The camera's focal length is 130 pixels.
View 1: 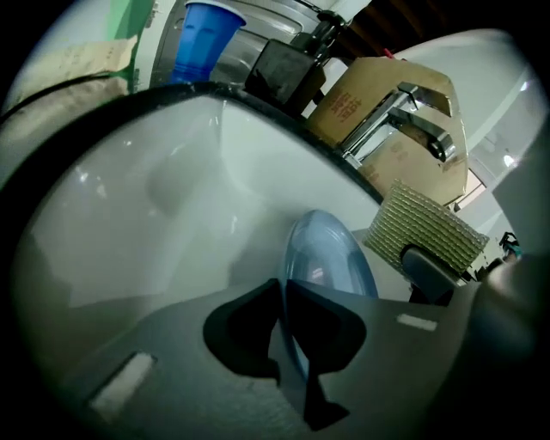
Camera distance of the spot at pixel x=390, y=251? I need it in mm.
110
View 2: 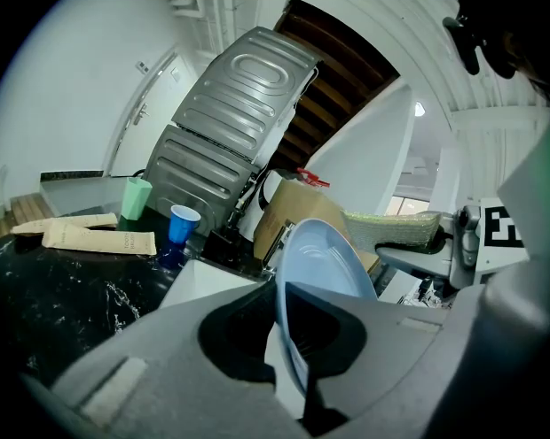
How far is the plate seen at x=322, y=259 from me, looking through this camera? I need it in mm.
167
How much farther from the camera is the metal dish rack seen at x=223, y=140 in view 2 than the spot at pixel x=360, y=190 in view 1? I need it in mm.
333
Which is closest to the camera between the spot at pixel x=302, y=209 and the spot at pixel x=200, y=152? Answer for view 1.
spot at pixel x=200, y=152
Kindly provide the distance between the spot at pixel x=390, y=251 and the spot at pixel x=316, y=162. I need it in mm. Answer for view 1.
144
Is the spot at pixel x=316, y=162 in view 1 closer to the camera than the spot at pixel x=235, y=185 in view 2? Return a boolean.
True
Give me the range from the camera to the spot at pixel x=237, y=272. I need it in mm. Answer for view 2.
329
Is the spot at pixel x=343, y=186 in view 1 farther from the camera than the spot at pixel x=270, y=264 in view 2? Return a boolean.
False
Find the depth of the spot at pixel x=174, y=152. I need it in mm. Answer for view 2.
501
